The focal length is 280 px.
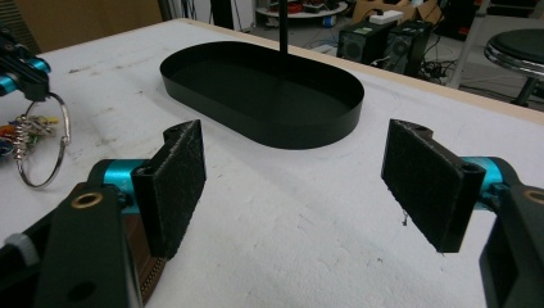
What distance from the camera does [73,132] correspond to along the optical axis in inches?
12.68

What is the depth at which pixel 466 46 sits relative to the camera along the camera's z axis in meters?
1.435

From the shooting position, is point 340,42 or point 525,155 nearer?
point 525,155

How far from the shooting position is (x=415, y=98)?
1.155ft

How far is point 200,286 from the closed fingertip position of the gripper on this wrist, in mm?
117

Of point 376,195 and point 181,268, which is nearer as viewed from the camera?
point 181,268

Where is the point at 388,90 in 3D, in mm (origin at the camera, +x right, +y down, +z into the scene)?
(155, -84, 369)

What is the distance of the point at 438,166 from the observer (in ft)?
0.261

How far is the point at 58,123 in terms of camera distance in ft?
1.108

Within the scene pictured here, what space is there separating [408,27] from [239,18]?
4.813 ft

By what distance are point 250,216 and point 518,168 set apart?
24.4cm

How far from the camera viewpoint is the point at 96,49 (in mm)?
547

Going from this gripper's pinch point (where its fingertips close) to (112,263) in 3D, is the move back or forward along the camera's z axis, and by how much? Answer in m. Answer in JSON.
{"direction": "back", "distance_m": 0.061}

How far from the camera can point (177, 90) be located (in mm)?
353

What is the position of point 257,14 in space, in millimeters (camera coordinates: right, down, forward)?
(-146, -1407, 2817)

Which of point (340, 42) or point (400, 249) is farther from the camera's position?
point (340, 42)

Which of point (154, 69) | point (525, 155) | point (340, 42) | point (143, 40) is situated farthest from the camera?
point (340, 42)

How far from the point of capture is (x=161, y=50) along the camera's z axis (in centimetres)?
52.5

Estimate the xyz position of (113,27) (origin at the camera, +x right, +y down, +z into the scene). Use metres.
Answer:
(-0.853, -0.680, 1.494)

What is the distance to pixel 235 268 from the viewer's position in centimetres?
18.7

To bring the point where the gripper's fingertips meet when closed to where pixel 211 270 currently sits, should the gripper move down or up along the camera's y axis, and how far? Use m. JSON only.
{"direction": "down", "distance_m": 0.072}

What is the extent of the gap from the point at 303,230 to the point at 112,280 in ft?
0.566

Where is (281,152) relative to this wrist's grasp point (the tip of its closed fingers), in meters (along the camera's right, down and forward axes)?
(0.001, -0.008, 0.168)

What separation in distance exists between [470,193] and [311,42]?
249.0 centimetres

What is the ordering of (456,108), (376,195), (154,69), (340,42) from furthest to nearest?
(340,42) > (154,69) > (456,108) > (376,195)

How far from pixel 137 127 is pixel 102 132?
40mm

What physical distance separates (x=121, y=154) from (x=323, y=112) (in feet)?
0.749
